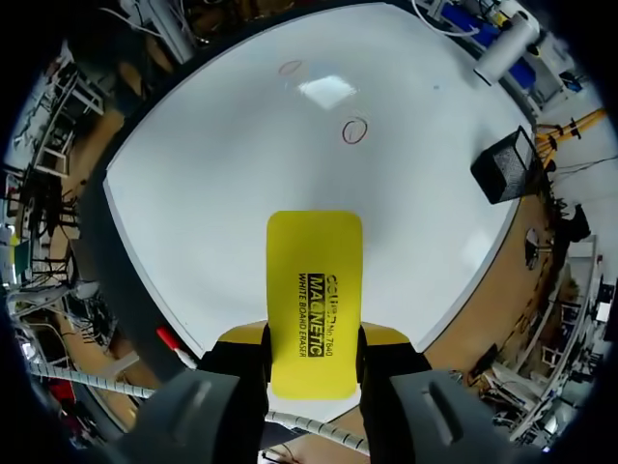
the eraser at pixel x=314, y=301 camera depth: 9 centimeters.
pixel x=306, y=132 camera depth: 23 centimeters.
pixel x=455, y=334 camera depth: 22 centimeters.
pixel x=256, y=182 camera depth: 22 centimeters.
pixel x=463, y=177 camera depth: 23 centimeters.
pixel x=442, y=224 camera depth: 22 centimeters.
